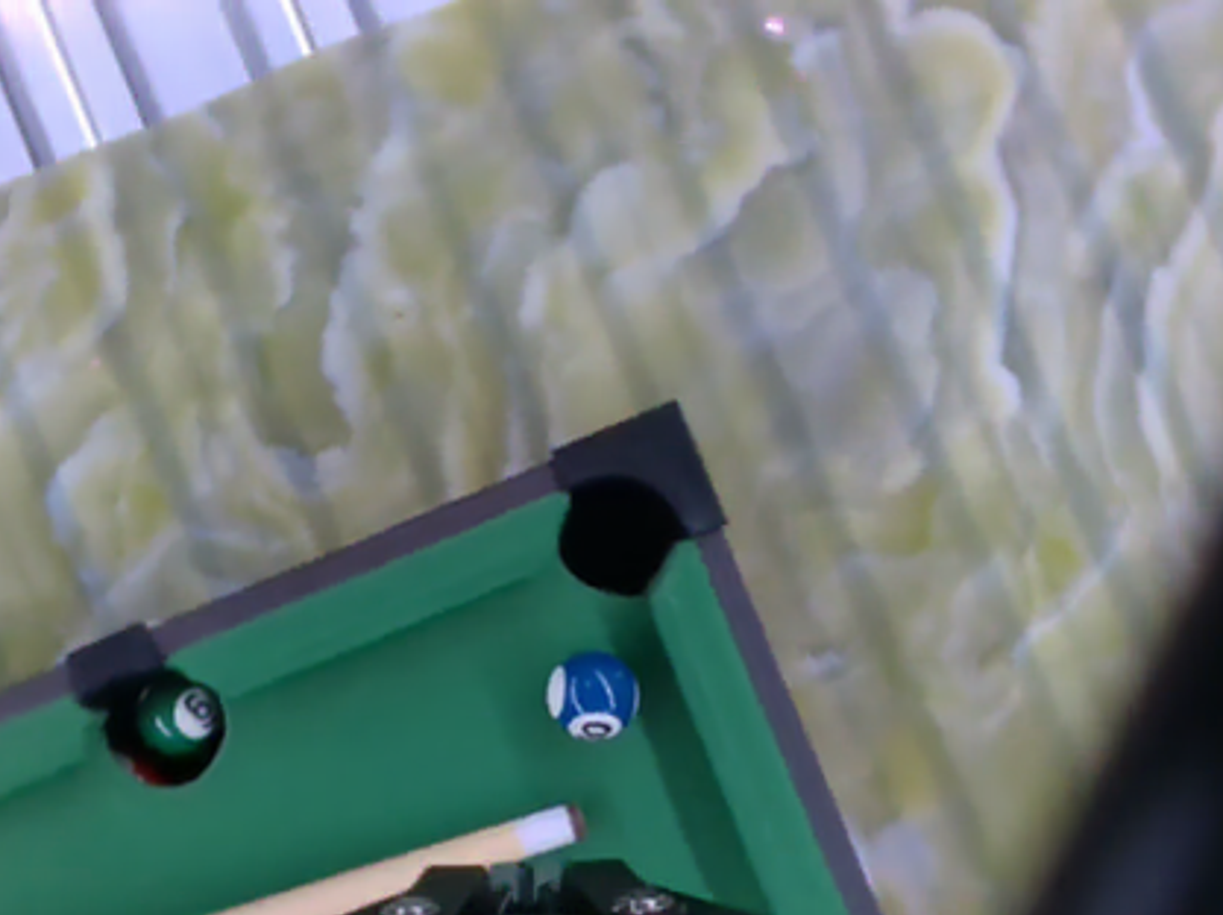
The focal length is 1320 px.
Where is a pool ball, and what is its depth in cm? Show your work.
Position in the image: (593, 693)
Edge pixels: (561, 664), (623, 726)
Size in pixels = sqrt((623 - 561)**2 + (726 - 664)**2) = 88 px
Actual size ~ 2.5 cm
Distance from the camera = focal length * actual size / size in pixels = 1320 * 2.5 / 88 = 37.5 cm
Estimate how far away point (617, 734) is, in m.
0.38
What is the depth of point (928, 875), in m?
0.44
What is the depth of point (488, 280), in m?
0.45
